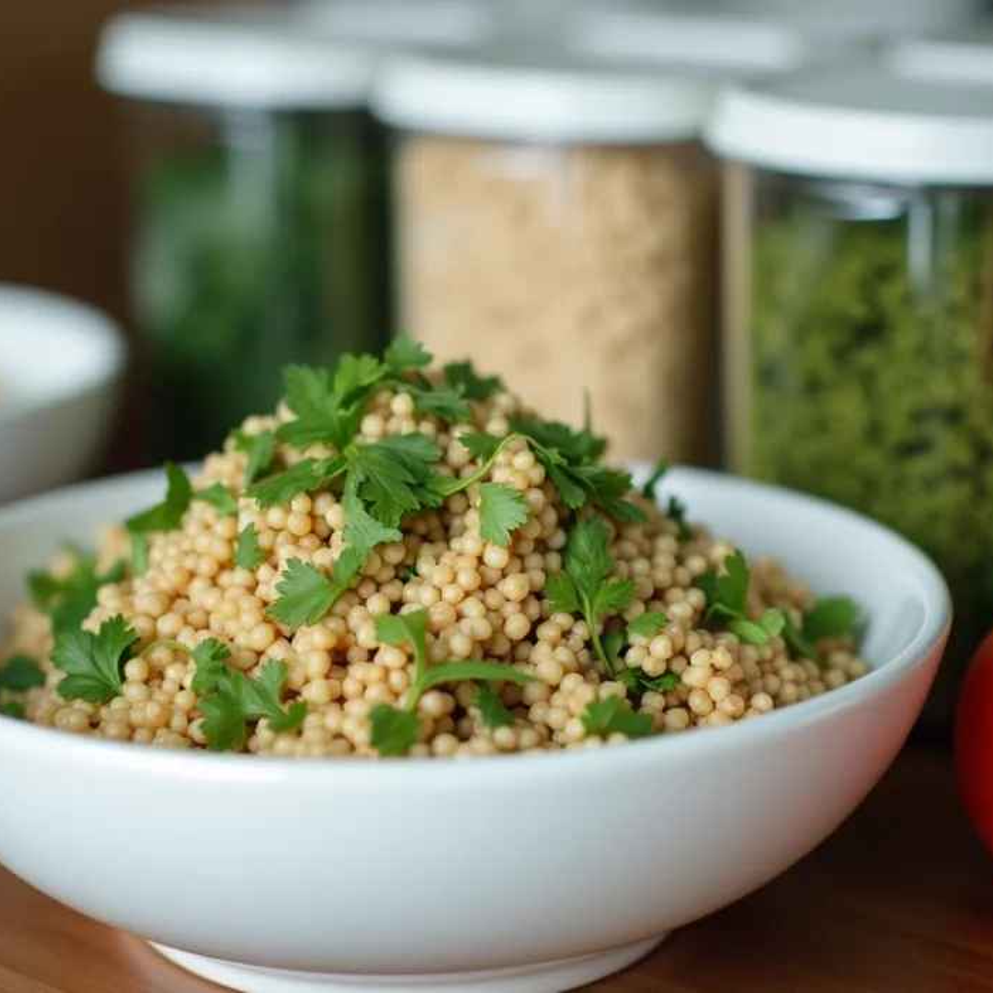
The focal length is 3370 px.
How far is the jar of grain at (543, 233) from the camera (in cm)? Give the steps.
Endpoints: (620, 65), (620, 459)
Actual size ≈ 10.3 cm
Apparent size = 459 − 65 = 394 px
Distance from the camera = focal length × actual size / apparent size = 3370 × 10.3 / 394 = 88.1 cm
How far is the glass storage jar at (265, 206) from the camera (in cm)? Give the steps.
Endpoints: (200, 11), (200, 456)
Actual size ≈ 12.8 cm
Apparent size = 456 − 11 = 445 px
Distance from the camera = focal length × actual size / apparent size = 3370 × 12.8 / 445 = 96.9 cm
